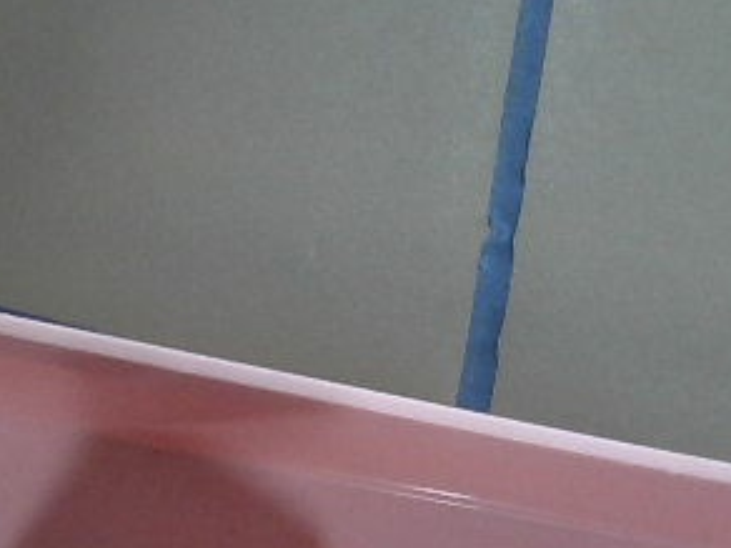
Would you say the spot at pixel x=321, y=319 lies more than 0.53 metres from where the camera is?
No
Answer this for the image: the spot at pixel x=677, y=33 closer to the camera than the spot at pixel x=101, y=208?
No
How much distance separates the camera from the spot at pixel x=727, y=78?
About 0.39 metres
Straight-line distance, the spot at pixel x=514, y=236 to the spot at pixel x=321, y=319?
About 0.06 metres
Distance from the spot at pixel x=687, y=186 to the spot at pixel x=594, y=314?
About 0.05 metres
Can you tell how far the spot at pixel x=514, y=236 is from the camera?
About 0.36 metres
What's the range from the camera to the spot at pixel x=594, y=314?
About 0.36 metres
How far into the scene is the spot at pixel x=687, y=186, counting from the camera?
About 0.38 metres
